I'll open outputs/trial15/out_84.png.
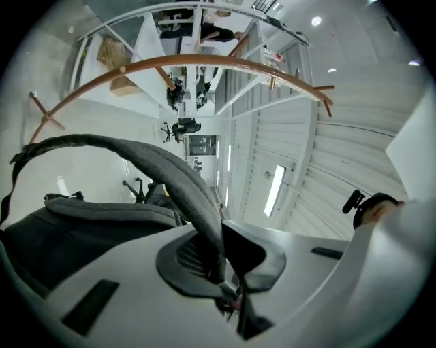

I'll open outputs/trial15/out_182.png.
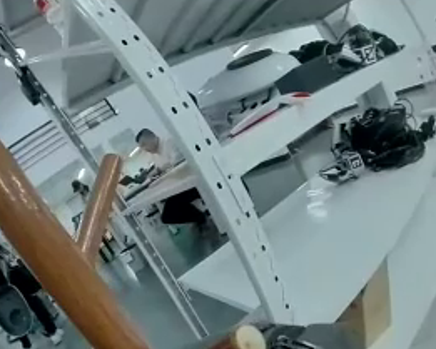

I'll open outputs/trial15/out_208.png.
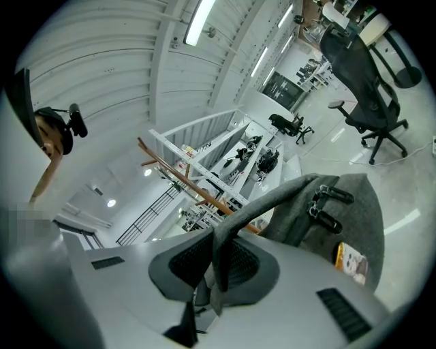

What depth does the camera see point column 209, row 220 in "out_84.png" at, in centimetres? 8
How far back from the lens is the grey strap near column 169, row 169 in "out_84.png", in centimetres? 7
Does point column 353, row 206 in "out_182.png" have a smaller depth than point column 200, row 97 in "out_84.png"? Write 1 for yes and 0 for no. 1
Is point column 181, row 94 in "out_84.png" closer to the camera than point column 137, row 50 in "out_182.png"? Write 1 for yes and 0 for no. 0
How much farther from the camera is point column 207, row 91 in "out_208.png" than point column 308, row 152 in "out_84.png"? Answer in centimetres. 91
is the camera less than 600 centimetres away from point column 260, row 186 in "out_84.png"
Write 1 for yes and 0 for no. 1
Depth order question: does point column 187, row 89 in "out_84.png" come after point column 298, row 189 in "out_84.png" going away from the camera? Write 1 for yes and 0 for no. 1
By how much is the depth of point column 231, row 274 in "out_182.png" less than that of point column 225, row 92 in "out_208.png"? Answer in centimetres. 189
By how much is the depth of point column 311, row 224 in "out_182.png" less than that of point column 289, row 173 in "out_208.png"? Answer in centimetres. 86
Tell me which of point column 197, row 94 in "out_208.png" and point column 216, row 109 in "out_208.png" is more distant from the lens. point column 216, row 109 in "out_208.png"
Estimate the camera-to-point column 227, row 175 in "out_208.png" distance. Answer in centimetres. 144
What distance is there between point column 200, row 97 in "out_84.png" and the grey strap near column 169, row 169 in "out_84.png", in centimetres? 154
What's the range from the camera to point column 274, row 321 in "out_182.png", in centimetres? 39
